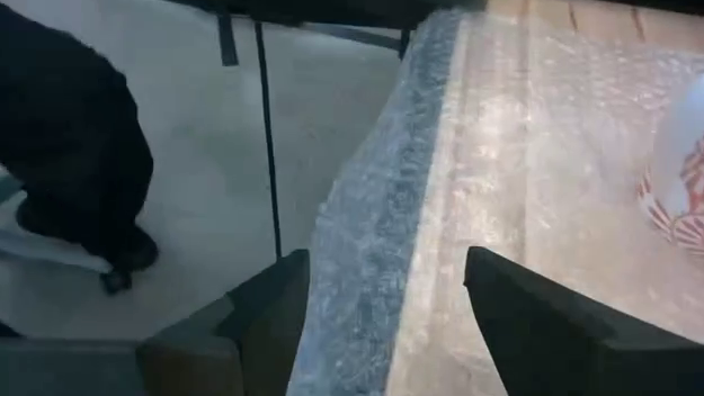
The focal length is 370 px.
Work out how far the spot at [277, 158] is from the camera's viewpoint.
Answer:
It's about 110.1cm away.
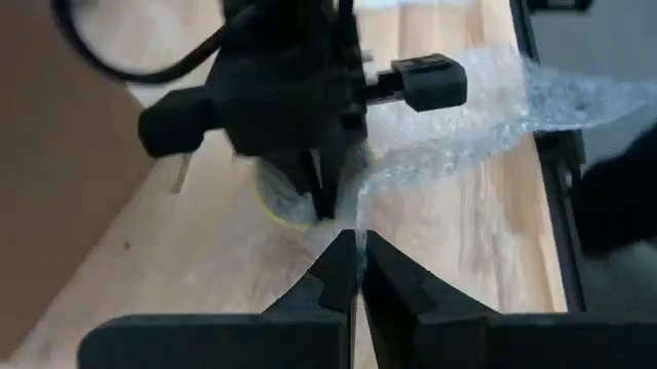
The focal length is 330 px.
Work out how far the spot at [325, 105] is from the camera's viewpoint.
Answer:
It's about 14.1cm away.
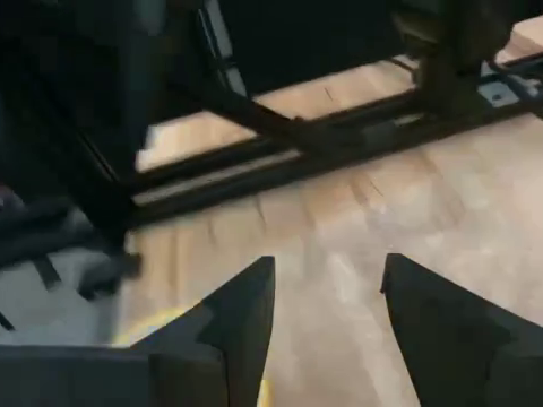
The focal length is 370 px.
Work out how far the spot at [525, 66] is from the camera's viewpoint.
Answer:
It's about 37.9cm away.
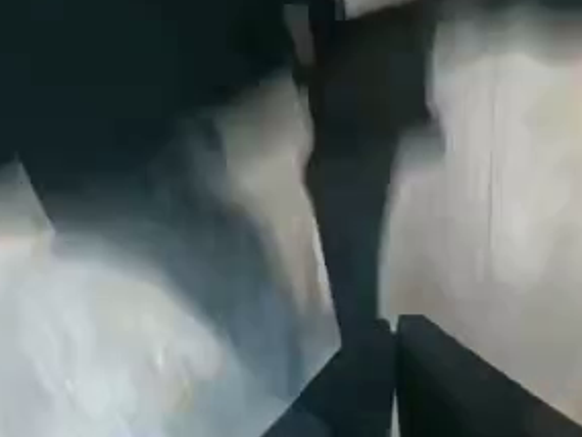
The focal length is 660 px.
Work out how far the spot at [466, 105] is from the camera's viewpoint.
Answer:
It's about 30.2cm away.
